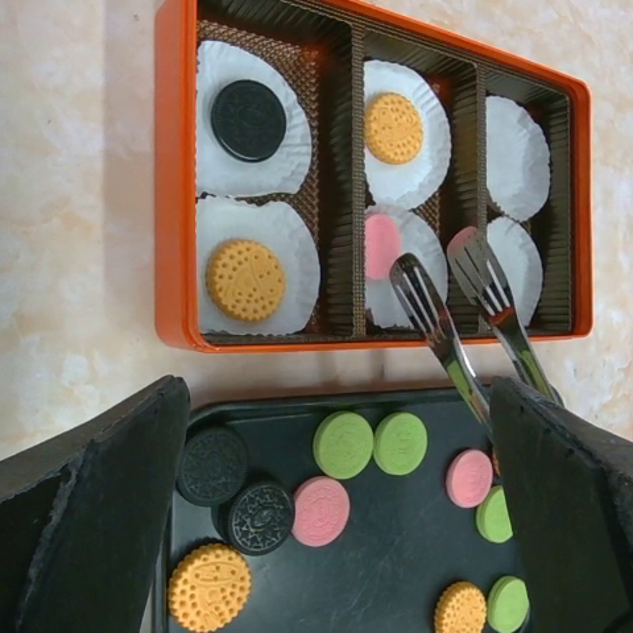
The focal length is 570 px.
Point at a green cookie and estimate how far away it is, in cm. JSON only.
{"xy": [344, 435], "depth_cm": 37.9}
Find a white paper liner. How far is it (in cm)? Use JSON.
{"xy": [227, 177], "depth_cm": 33.4}
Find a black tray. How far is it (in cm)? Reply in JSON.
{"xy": [356, 586], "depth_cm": 39.3}
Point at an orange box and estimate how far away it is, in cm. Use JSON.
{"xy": [313, 36], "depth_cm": 35.0}
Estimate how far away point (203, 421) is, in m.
0.33
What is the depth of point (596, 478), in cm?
8.8
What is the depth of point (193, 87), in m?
0.28
